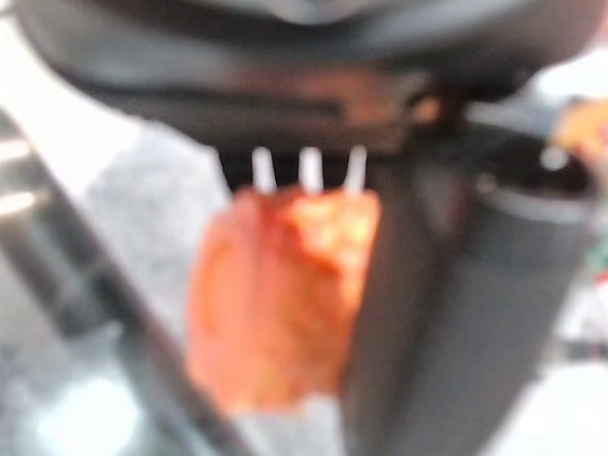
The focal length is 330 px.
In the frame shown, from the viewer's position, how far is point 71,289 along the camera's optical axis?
0.430ft

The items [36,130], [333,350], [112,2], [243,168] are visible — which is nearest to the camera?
[112,2]

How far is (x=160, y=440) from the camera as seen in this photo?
0.407ft

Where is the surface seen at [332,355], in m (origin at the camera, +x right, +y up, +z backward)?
(0.007, -0.031, -0.078)

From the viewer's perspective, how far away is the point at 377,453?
5.8 cm

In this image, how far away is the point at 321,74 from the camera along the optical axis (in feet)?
0.151

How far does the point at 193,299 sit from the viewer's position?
0.105 m

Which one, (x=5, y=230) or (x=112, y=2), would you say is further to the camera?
(x=5, y=230)

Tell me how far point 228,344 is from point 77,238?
0.091 metres

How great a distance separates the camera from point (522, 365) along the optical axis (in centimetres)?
4.4

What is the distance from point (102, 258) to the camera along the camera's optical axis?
140mm

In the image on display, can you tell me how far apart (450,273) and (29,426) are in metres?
0.167

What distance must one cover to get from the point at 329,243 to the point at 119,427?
114 mm

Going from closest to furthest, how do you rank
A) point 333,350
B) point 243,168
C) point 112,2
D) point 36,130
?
1. point 112,2
2. point 333,350
3. point 243,168
4. point 36,130

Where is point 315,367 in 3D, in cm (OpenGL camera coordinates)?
(0.3, -3.5, -7.9)

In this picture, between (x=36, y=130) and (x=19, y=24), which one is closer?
(x=19, y=24)

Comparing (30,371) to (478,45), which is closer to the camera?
(478,45)

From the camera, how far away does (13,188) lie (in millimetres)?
137

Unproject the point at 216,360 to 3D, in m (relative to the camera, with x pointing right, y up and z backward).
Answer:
(-0.025, -0.039, -0.093)

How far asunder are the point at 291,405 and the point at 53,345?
109 millimetres

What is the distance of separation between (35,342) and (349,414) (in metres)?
0.133

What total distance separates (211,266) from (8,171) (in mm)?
104

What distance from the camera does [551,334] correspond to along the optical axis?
0.042 meters
